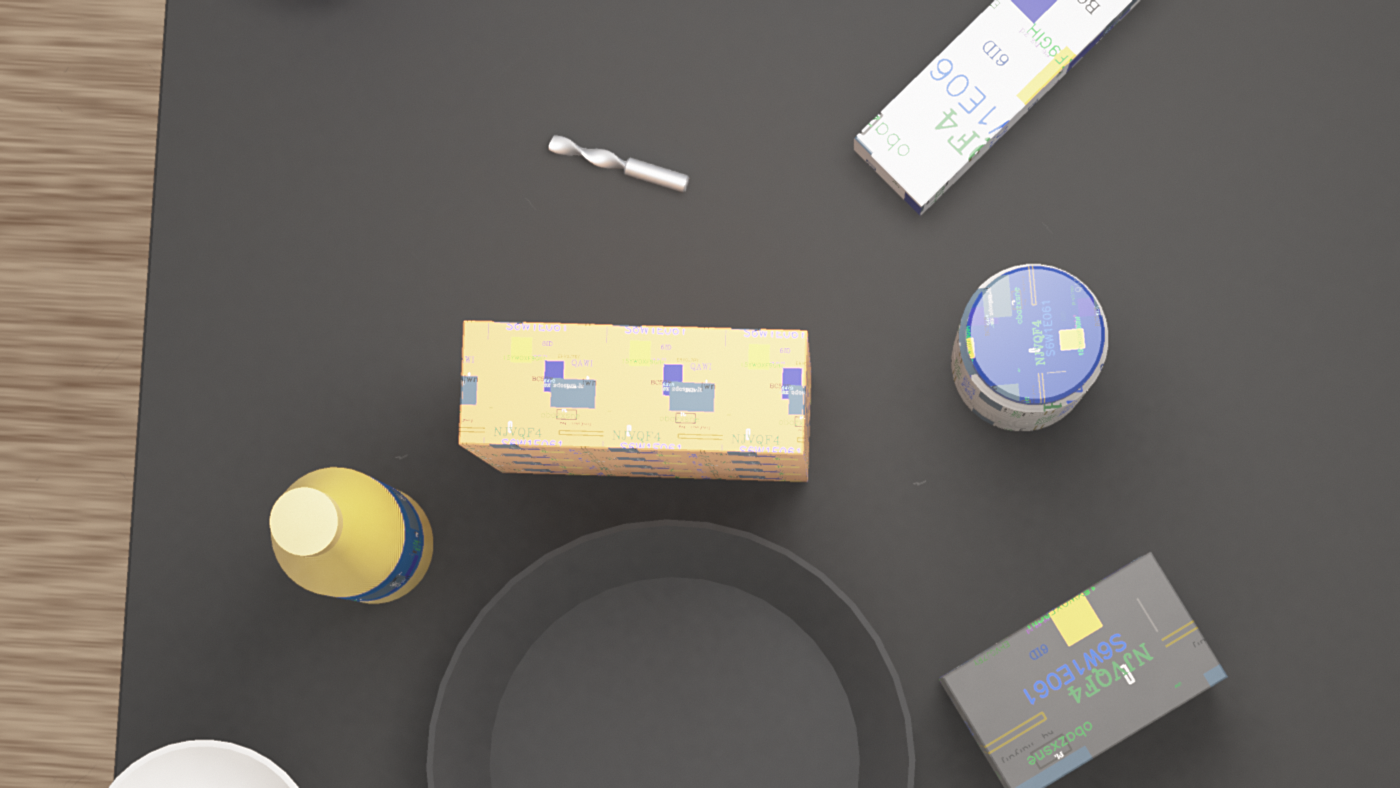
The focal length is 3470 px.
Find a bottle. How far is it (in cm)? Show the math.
Pixel: (351, 536)
Edges: (338, 597), (363, 474)
Span in the image = √((363 − 338)² + (597 − 474)²) = 126 px
True span ≈ 5.9 cm
Depth = focal length × true span ÷ span in the image = 3470 × 5.9 ÷ 126 = 162.5 cm
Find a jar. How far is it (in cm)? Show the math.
Pixel: (1028, 347)
Edges: (959, 325), (1099, 371)
Span in the image = √((1099 − 959)² + (371 − 325)²) = 147 px
True span ≈ 6.8 cm
Depth = focal length × true span ÷ span in the image = 3470 × 6.8 ÷ 147 = 160.5 cm
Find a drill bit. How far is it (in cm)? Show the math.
Pixel: (629, 166)
Edges: (551, 142), (687, 184)
Span in the image = √((687 − 551)² + (184 − 142)²) = 142 px
True span ≈ 7.3 cm
Depth = focal length × true span ÷ span in the image = 3470 × 7.3 ÷ 142 = 178.4 cm
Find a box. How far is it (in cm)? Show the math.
Pixel: (1083, 676)
Edges: (976, 741), (1188, 613)
Span in the image = √((1188 − 976)² + (741 − 613)²) = 248 px
True span ≈ 11.9 cm
Depth = focal length × true span ÷ span in the image = 3470 × 11.9 ÷ 248 = 166.5 cm
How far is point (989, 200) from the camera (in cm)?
176.4
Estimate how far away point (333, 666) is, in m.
1.757
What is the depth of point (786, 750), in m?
1.740
